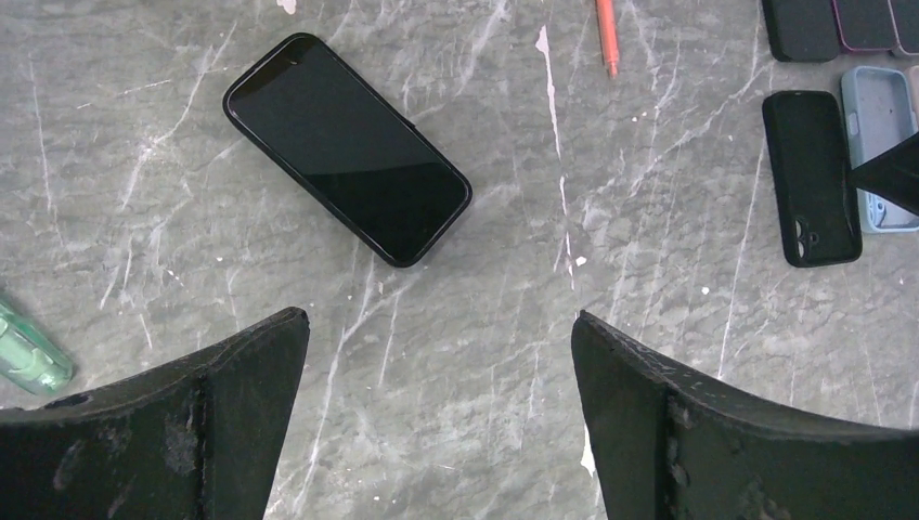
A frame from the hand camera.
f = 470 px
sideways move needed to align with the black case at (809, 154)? For the black case at (809, 154): 30.7 cm right.
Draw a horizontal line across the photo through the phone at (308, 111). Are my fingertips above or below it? The fingertips appear below the phone at (308, 111) in the photo.
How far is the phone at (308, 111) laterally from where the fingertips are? 8.7 cm left, approximately.
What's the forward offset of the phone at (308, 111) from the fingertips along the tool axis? About 17.0 cm.
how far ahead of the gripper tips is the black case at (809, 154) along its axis It's 24.8 cm.
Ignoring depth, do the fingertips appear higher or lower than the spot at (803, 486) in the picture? In the picture, the fingertips appear higher than the spot at (803, 486).
